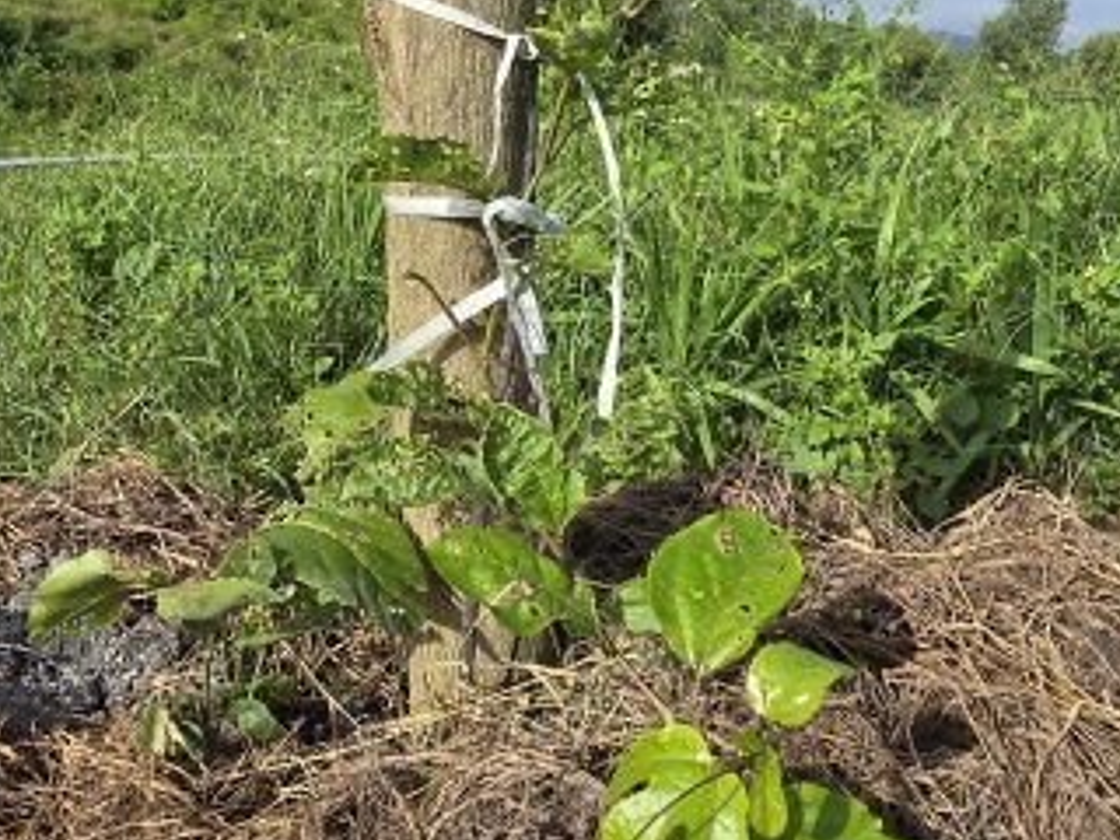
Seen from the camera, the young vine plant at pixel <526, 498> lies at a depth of 99.6 centimetres.
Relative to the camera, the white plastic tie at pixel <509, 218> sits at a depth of 105.8 centimetres.
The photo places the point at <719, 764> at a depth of 84.6 centimetres.
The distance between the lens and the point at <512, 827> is 93.6 centimetres.
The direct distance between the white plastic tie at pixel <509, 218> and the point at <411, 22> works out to 14.8 centimetres.
